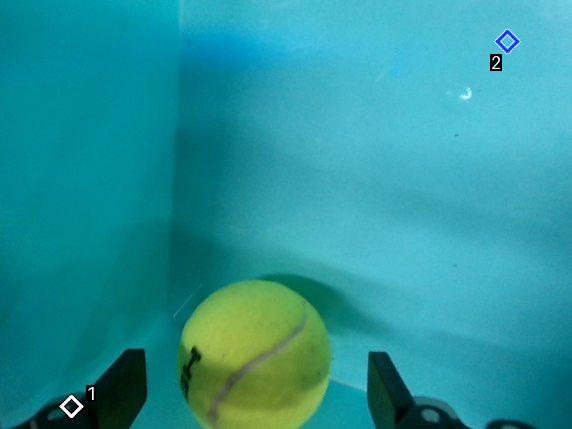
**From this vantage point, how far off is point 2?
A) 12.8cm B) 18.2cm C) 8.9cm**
A

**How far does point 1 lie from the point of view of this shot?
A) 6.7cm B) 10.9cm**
B

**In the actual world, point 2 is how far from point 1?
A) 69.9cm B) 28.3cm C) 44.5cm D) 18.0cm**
D

